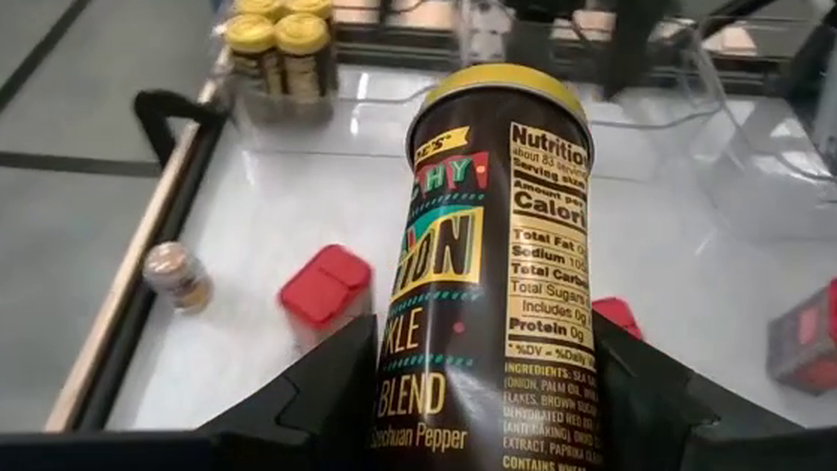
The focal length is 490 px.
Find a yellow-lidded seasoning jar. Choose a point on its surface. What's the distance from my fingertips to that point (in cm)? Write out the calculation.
Where the fingertips would meet: at (472, 339), depth ≈ 11.0 cm
Yellow-lidded seasoning jar: at (250, 29), depth ≈ 47.8 cm
Ahead = object depth − fingertip depth = 47.8 − 11.0 = 36.8 cm
Right of the fingertips ≈ -18.6 cm
Down from the fingertips ≈ -24.3 cm
Total distance = √(ahead² + right² + down²) = √(36.8² + (-18.6)² + (-24.3)²) = 47.9 cm
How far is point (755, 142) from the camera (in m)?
0.60
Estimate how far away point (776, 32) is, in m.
0.62
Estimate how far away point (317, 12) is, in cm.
50.3
